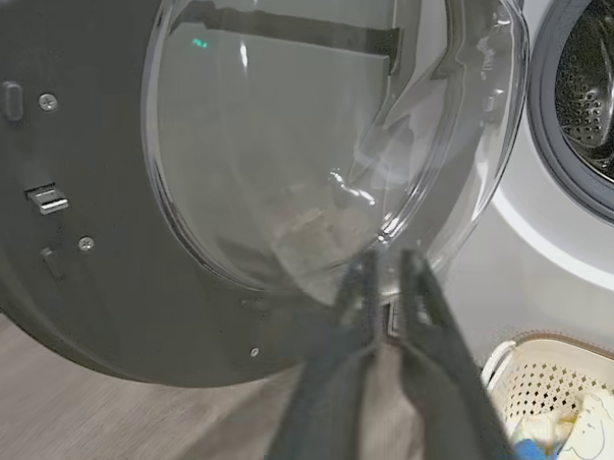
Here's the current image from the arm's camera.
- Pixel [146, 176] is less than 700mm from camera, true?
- Yes
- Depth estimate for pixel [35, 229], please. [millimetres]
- 254mm
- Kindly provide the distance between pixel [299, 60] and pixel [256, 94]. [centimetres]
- 3.5cm
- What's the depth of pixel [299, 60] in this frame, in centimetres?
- 31.1cm
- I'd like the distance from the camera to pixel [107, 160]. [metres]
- 0.263m
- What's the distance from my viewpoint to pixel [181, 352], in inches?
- 14.0in
